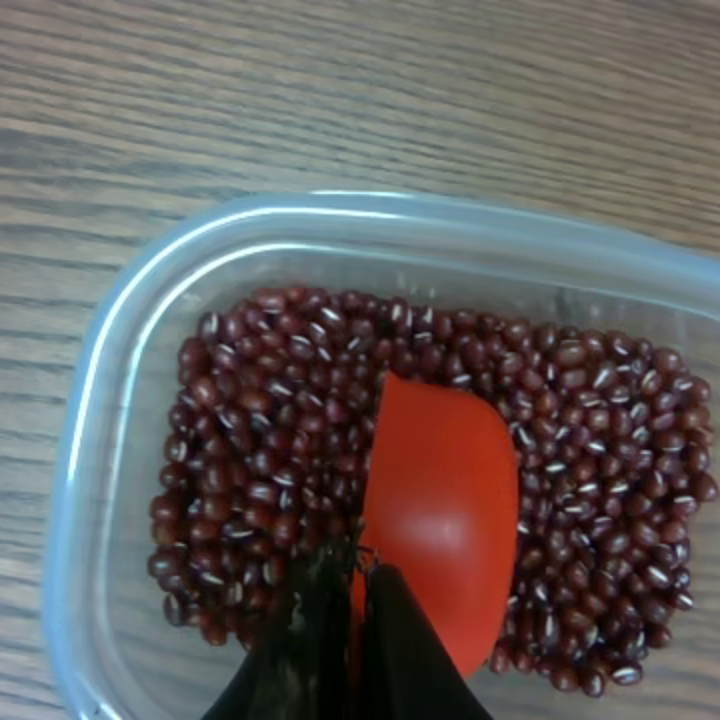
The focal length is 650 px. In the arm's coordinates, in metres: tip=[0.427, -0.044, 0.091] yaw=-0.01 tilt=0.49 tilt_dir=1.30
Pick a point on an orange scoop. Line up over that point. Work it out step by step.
Orange scoop: at (443, 461)
Going straight down, the gripper lands at: (331, 511)
Error right in the image ~ 0.017 m
Error up in the image ~ 0.016 m
Image right, in the arm's axes = (cos(yaw), sin(yaw)) = (cos(-0.01), sin(-0.01)) = (1.000, -0.010)
Image up, in the arm's axes = (-sin(yaw), cos(yaw)) = (0.010, 1.000)
Move = error right * image right + error up * image up = 0.017 * (1.000, -0.010) + 0.016 * (0.010, 1.000) = (0.017, 0.016) m
New position = tip + move = (0.427, -0.044) + (0.017, 0.016) = (0.444, -0.028) m
Distance to move = sqrt(0.017**2 + 0.016**2) = 0.023 m
Lined up before the move (within 0.02 m)? 0.023 >= 0.02, so no
